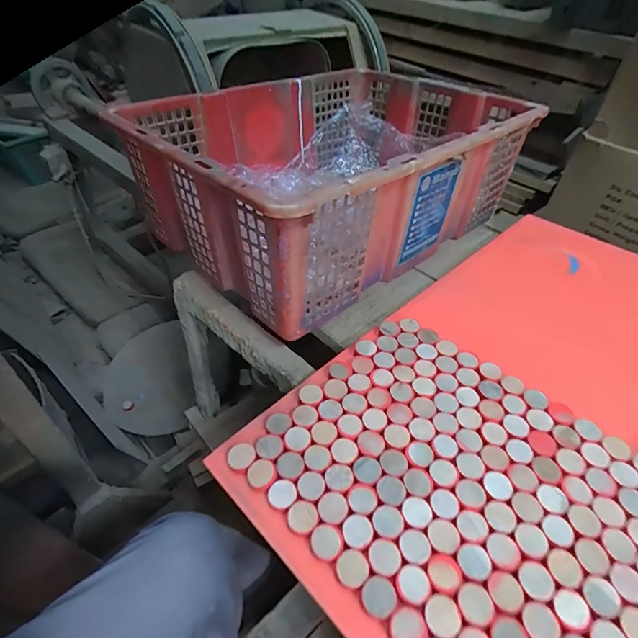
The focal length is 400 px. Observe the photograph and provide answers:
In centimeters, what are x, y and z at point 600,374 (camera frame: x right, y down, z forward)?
(28.2, 5.5, 40.2)

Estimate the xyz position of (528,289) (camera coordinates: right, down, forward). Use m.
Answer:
(0.259, -0.037, 0.499)

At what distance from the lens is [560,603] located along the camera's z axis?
0.254 meters

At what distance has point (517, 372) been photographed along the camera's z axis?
0.390m

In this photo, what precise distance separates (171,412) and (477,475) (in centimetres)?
80.7

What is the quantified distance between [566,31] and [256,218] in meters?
1.473

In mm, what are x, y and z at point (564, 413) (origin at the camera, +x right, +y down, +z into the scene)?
(217, 84, 356)

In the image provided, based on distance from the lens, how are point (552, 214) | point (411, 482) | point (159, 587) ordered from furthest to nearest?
point (552, 214) > point (159, 587) > point (411, 482)

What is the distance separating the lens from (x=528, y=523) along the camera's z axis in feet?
0.946

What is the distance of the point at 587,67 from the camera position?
127.6 centimetres

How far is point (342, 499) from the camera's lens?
29.8 centimetres

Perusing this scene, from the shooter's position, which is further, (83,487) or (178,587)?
(83,487)

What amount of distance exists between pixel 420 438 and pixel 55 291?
1.433 metres

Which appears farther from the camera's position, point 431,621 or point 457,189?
point 457,189

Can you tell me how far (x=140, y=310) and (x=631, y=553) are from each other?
1269mm

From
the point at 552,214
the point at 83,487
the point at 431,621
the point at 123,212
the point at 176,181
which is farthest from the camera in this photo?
the point at 123,212

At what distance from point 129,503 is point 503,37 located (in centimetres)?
175.4

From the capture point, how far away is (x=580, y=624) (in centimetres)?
24.7

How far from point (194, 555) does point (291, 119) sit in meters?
0.634

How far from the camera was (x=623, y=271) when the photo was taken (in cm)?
53.2

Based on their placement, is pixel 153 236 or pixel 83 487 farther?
pixel 153 236

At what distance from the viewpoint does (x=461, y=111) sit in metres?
0.631

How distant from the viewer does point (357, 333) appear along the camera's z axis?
0.444m
